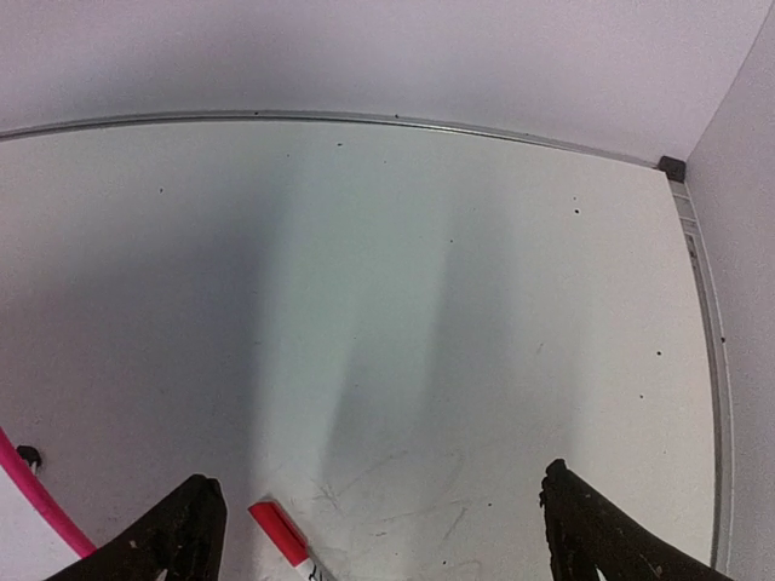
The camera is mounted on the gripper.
Prompt: In the unaltered camera image, is the red cap located at column 268, row 513 to the left or right of the gripper?
Response: left

Prompt: Relative to the red cap located at column 268, row 513, does the gripper go toward or away from it when sliding slightly left in the camera's view?
Response: toward

